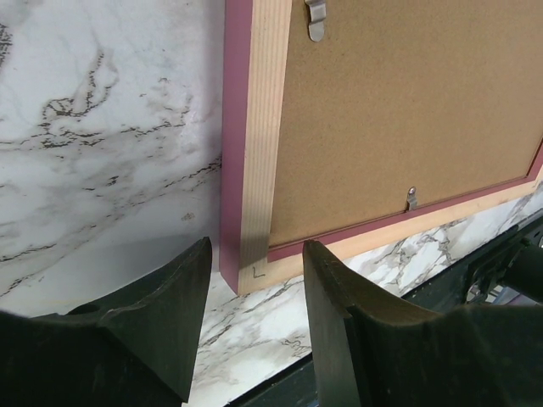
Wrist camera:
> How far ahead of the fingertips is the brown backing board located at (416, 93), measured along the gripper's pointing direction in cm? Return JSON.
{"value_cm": 8}
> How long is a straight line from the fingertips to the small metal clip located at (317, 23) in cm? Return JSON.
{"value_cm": 10}
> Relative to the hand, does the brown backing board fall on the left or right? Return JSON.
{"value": "right"}
